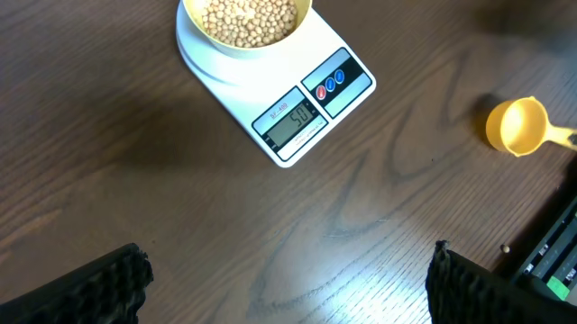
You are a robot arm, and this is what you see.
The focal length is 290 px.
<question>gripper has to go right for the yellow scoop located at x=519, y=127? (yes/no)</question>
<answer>Yes</answer>
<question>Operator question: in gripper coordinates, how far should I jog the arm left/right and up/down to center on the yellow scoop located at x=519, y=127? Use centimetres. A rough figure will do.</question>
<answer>28 cm to the right / 4 cm down</answer>
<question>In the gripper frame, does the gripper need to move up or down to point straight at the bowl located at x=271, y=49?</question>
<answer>Up</answer>
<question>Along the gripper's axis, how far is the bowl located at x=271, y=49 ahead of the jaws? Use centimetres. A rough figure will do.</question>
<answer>23 cm</answer>
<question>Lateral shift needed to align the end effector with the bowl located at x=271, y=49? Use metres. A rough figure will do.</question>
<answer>0.02 m to the left</answer>
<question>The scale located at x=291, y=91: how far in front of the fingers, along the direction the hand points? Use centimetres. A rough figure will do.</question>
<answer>25 cm</answer>
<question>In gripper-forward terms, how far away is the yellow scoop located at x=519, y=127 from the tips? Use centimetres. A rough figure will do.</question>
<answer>26 cm</answer>
